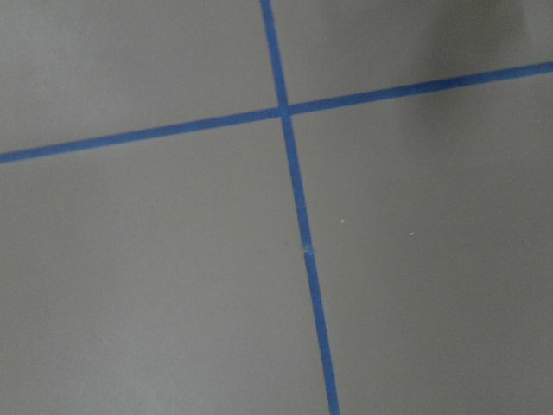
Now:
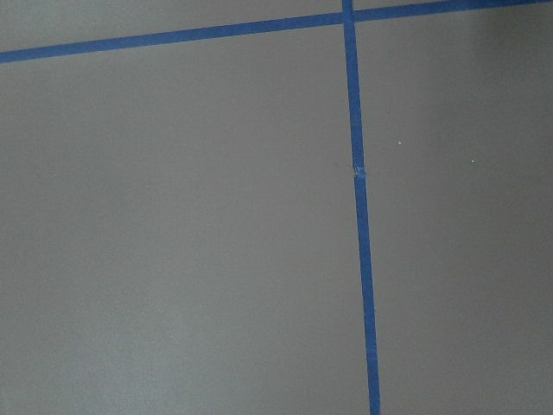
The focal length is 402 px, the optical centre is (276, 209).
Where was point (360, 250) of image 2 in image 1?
[315, 320]
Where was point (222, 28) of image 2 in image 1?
[171, 128]
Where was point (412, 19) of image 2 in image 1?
[342, 109]
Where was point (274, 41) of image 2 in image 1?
[219, 136]
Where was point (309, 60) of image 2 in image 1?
[253, 151]
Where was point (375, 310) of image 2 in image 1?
[334, 375]
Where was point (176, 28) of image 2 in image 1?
[130, 131]
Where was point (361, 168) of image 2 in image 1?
[309, 245]
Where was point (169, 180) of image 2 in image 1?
[135, 269]
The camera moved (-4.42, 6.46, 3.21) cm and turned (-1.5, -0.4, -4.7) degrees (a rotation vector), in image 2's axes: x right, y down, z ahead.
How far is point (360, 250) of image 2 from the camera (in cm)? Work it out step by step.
Match in image 1: (315, 320)
Lens distortion: small
Corrected for the turn = (315, 320) rotated by (1.5, 0.4, 4.7) degrees = (309, 312)
Parallax in y = 312 − 250 = 62 px
Pixels from centre = 312 − 209 = 103 px
Depth = (focal length × move down − pixels from centre × move ahead) / parallax = (402 × 6.46 − 103 × 3.21) / 62 = (2596.92 − 330.63) / 62 = 2266.29 / 62 = 36.6 cm
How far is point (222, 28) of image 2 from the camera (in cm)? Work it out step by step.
Match in image 1: (171, 128)
Lens distortion: small
Corrected for the turn = (171, 128) rotated by (1.5, 0.4, 4.7) degrees = (181, 109)
Parallax in y = 109 − 28 = 81 px
Pixels from centre = 109 − 209 = -100 px
Depth = (focal length × move down − pixels from centre × move ahead) / parallax = (402 × 6.46 − (-100) × 3.21) / 81 = (2596.92 − (-321)) / 81 = 2917.92 / 81 = 36.0 cm
